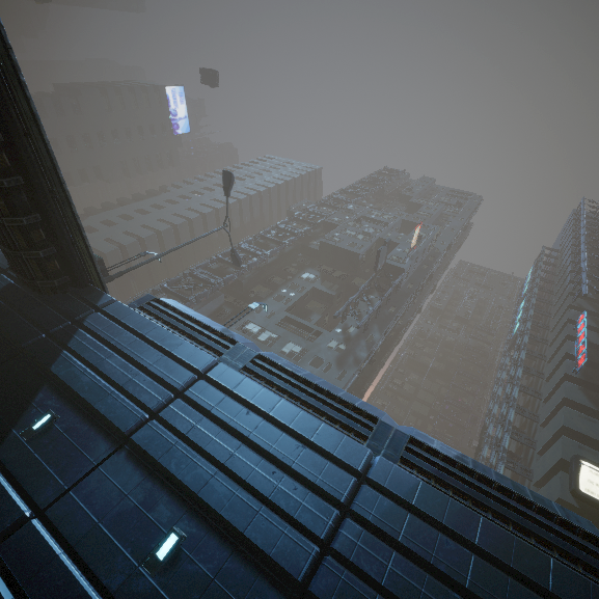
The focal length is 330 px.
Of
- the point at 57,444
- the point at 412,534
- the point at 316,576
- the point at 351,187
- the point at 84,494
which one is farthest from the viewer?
the point at 351,187

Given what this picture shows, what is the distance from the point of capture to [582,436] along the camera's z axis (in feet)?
74.3

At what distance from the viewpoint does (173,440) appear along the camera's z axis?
30.1 ft

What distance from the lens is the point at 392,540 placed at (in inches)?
290

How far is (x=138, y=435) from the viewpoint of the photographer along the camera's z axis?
9285 millimetres

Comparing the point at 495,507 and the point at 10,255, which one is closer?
the point at 495,507

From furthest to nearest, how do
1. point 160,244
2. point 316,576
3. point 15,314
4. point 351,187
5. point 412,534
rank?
point 351,187, point 160,244, point 15,314, point 412,534, point 316,576

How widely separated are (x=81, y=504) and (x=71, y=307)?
8.39 meters

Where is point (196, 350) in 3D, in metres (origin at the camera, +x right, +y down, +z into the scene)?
(-3.70, 1.86, 12.02)

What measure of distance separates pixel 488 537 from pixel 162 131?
3635 inches

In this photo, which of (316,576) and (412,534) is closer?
(316,576)

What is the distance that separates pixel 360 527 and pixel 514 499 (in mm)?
4450

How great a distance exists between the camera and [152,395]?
34.1 feet

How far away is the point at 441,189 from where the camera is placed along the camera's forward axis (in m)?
73.8

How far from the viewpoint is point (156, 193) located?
2544 inches

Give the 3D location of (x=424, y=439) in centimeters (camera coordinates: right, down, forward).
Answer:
(389, 438, 1009)

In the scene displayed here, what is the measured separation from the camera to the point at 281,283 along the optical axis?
136ft

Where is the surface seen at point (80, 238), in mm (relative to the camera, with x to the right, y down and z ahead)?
(-8900, -2465, 13856)

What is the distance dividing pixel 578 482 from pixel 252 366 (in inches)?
858

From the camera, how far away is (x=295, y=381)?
456 inches

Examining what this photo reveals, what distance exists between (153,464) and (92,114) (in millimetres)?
79203

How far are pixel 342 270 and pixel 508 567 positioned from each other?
38652mm

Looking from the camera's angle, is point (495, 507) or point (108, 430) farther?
point (108, 430)
